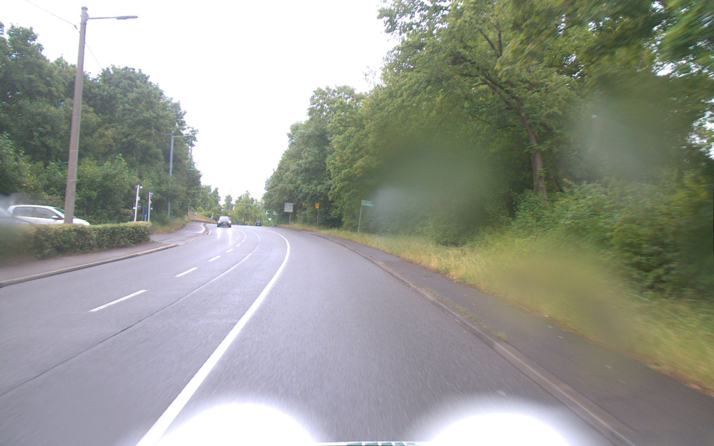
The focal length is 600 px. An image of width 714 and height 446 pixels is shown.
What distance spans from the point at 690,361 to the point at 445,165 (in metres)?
18.4

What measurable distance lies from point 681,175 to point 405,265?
9971 mm

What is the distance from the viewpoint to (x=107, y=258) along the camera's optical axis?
20.6m

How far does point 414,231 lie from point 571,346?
3353 centimetres

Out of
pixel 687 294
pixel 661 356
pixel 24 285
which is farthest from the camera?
pixel 24 285

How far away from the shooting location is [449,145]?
24.2 metres

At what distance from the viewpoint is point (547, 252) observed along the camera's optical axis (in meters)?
17.1

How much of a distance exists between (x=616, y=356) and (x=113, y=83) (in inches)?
2261

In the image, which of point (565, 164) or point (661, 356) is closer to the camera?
point (661, 356)

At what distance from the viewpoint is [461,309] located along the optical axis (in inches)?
386

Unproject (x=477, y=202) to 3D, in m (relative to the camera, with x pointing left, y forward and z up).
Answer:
(-5.65, 29.62, 0.82)

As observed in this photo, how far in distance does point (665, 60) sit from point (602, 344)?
3.20 metres

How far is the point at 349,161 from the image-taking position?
49.2 metres

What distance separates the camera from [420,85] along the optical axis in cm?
2095

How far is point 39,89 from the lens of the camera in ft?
149

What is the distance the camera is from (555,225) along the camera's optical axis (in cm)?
1917

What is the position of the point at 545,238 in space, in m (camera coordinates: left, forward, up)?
(-5.78, 19.02, -0.56)

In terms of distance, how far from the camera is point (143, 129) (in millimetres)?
51896

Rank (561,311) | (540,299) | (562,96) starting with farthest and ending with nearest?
(562,96) → (540,299) → (561,311)

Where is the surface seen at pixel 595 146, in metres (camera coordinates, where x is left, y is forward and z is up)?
(-9.04, 23.37, 2.71)

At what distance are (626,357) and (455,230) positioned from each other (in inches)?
787

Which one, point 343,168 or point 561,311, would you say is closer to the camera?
point 561,311

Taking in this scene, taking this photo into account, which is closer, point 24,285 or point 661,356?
point 661,356
